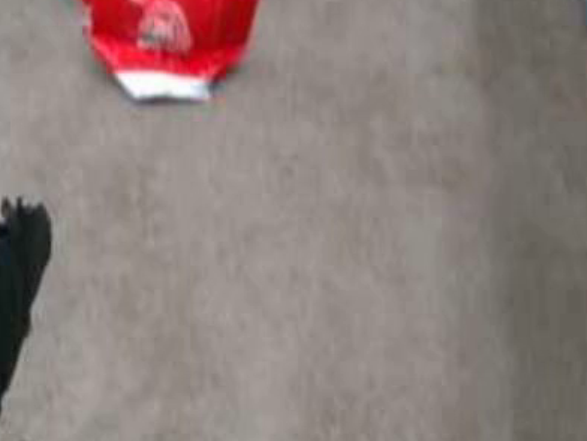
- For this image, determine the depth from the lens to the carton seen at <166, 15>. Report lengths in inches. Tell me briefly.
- The carton seen at <166, 15> sits 25.3 in from the camera.
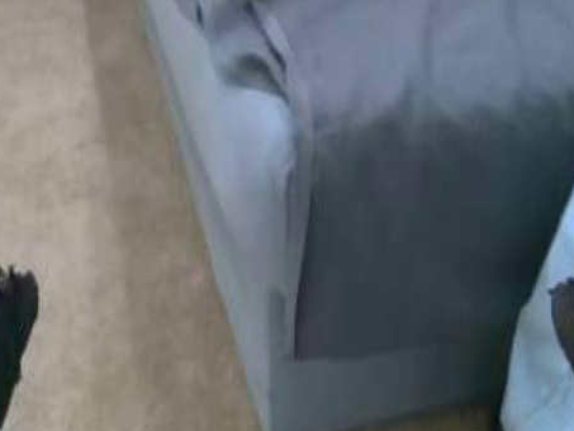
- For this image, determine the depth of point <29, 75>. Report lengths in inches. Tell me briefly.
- Point <29, 75> sits 50.3 in from the camera.
